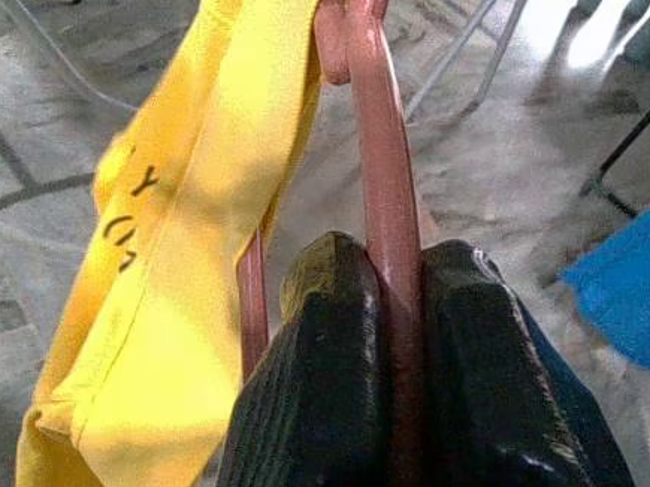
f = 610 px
Depth-wise, of point (587, 280) and point (429, 441), the nearer is point (429, 441).
Depth-wise, of the pink bar near (381, 162) and point (197, 118), the nearer is the pink bar near (381, 162).
Depth-wise, of point (348, 287) and point (478, 12), the nearer is point (348, 287).
Seen from the camera, point (206, 292) lies at a depth of 17.0 cm.
The scene depth at point (138, 292) is 18.3 cm.
From the pink bar near (381, 162) to point (206, 292) it is 9.3 cm.
